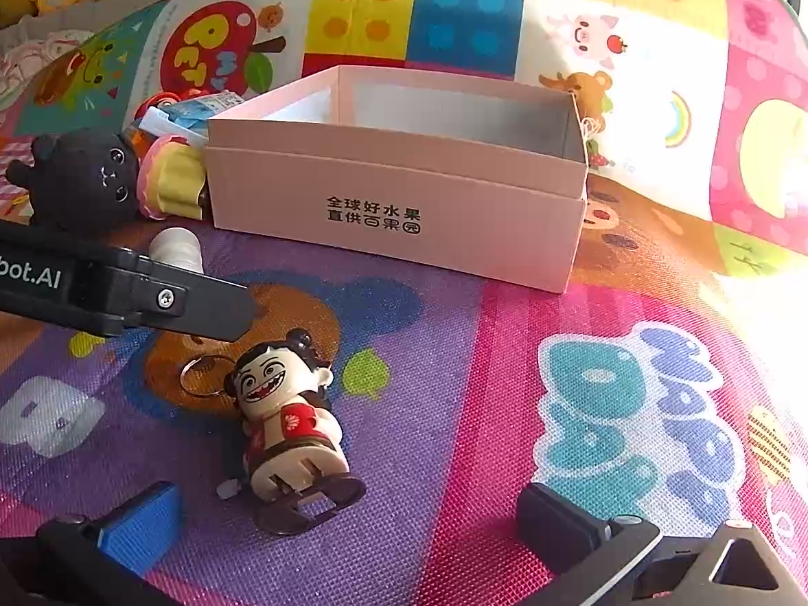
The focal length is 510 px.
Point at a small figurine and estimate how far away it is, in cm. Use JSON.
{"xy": [297, 468], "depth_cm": 14.0}
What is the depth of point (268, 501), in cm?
14.4
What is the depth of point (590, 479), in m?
0.159
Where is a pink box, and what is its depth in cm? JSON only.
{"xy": [449, 170], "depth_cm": 22.2}
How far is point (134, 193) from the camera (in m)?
0.273
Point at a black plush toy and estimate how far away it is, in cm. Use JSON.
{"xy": [79, 186], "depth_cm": 24.3}
